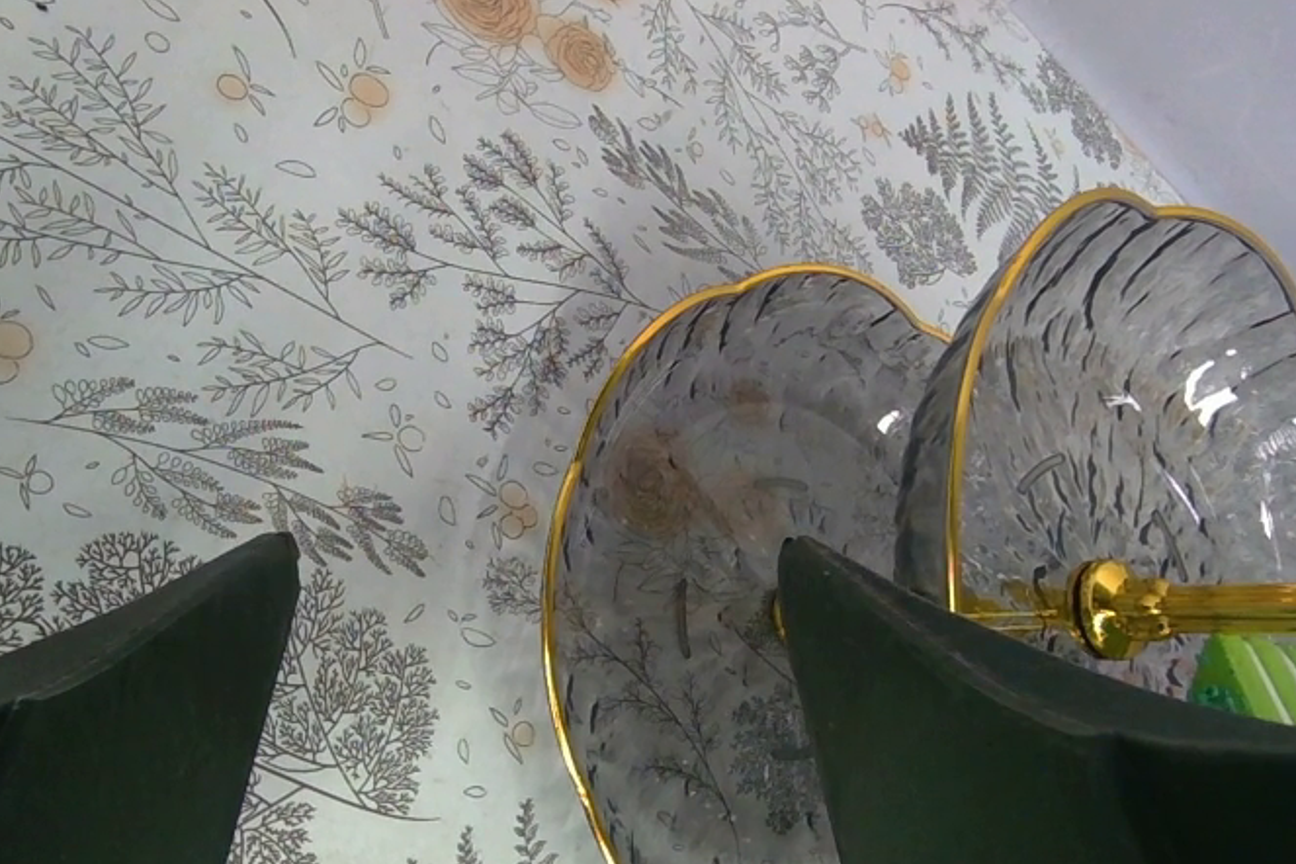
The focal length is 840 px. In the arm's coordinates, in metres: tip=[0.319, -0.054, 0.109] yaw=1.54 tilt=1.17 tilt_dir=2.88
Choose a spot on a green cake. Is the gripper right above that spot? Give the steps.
Green cake: at (1257, 681)
Where the gripper would land: (373, 589)
Error right in the image: about 0.153 m
Error up in the image: about -0.024 m
Image right, in the arm's axes = (cos(yaw), sin(yaw)) = (cos(1.54), sin(1.54)) = (0.031, 1.000)
Image up, in the arm's axes = (-sin(yaw), cos(yaw)) = (-1.000, 0.031)
Move = error right * image right + error up * image up = 0.153 * (0.031, 1.000) + (-0.024) * (-1.000, 0.031) = (0.029, 0.152) m
Target = tip + move = (0.319, -0.054) + (0.029, 0.152) = (0.348, 0.098) m
Length of the move = sqrt(0.029^2 + 0.152^2) = 0.155 m
Lined up (within 0.02 m)? 0.155 >= 0.02, so no
